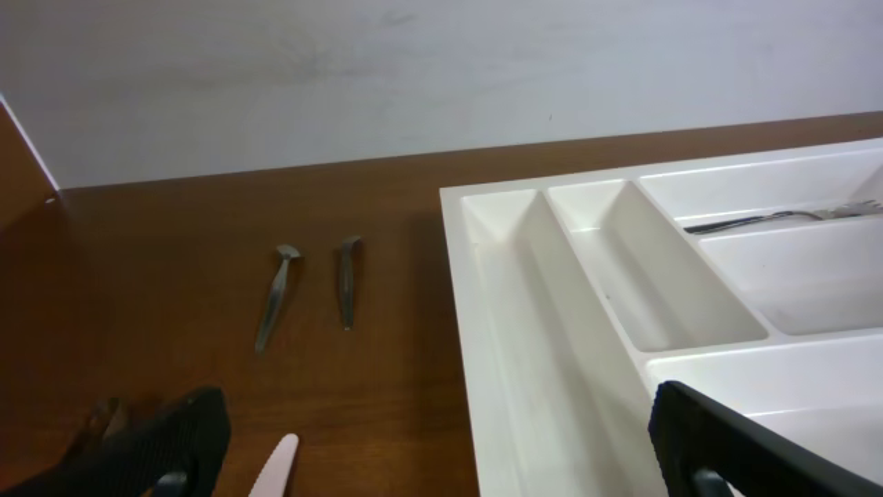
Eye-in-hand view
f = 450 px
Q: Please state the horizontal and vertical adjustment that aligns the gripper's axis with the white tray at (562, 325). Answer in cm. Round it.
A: Right: 9 cm, down: 13 cm
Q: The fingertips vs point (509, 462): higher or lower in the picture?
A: Higher
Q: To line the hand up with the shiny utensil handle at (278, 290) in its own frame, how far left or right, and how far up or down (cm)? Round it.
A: Left: 14 cm, down: 13 cm
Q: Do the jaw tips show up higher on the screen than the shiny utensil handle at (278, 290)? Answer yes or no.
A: No
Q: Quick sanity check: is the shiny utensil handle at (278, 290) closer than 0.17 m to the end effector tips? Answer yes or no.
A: No
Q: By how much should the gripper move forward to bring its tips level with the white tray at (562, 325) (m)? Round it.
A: About 0.21 m
